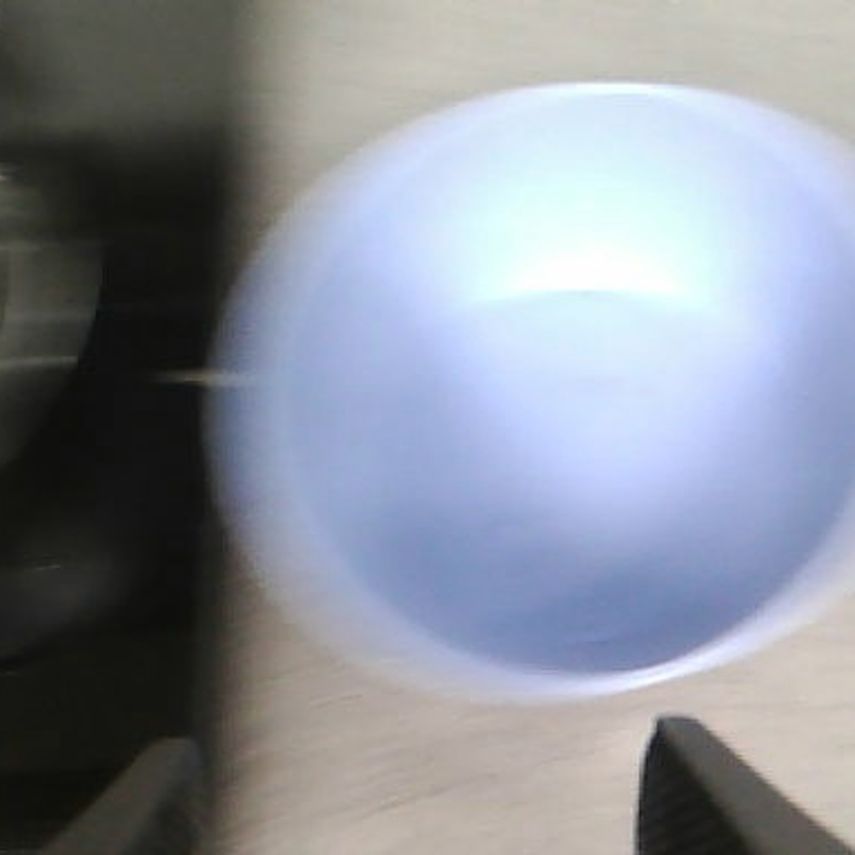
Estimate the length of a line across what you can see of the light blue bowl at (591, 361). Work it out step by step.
True size ≈ 14.7 cm
Edge pixels: (585, 85), (585, 693)
Size in pixels = 693 − 85 = 608 px
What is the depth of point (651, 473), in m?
0.293
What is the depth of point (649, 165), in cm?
28.0
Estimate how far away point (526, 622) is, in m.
0.287
